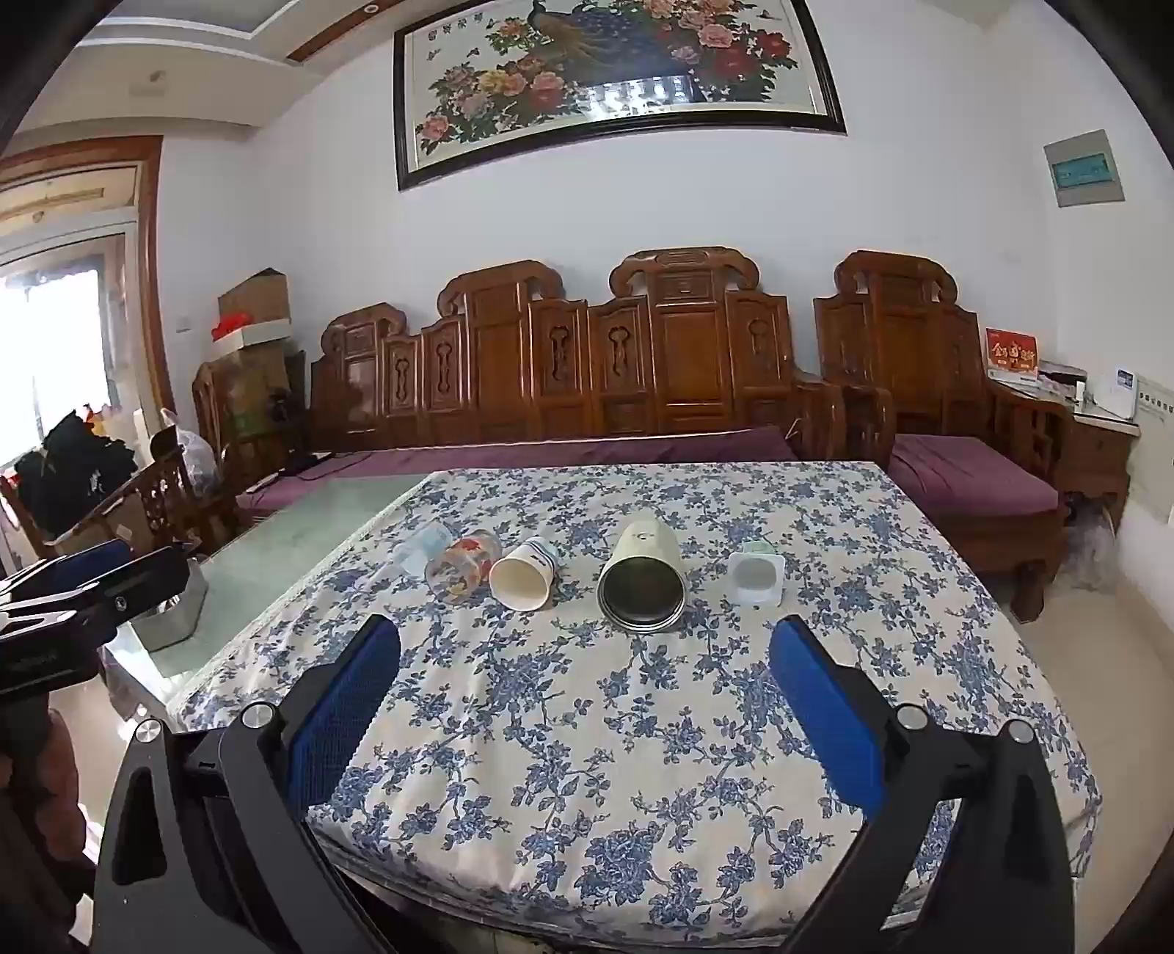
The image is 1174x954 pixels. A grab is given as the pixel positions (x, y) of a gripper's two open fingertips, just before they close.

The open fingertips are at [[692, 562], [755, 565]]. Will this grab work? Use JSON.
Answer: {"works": false, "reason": "finger_hits_object"}

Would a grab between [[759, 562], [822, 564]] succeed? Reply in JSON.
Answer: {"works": false, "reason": "finger_hits_object"}

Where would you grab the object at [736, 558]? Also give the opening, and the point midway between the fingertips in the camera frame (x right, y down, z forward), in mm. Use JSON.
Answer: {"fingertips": [[721, 573], [788, 574]], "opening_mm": 78, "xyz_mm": [191, 89, 477]}

